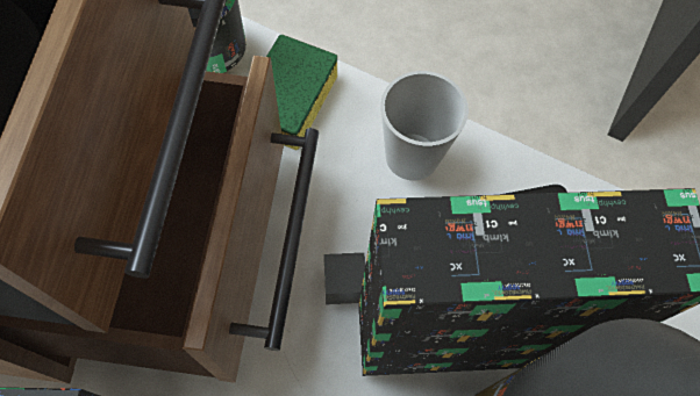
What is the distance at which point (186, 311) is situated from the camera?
0.48m

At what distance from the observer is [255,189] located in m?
0.44

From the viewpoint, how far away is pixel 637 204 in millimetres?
307

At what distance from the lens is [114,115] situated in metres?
0.31

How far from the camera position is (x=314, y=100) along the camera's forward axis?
543 mm

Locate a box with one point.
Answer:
[523,274]

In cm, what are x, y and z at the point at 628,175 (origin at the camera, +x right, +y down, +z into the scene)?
(73.6, -5.8, 163.1)

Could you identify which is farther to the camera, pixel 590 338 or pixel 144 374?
pixel 144 374

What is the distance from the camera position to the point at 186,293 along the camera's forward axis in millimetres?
486

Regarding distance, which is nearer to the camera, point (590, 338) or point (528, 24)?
point (590, 338)

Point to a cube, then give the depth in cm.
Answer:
[343,278], 47.6 cm

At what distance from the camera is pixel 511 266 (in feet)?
0.96

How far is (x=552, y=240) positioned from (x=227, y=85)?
10.29 inches

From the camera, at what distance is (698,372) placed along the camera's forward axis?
0.656 feet

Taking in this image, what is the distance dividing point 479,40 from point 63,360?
157.4 cm

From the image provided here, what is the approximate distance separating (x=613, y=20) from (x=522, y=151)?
1.51 m

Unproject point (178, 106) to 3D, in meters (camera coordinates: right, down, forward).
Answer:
(-0.086, -0.046, 0.312)

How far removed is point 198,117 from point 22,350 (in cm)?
21.1
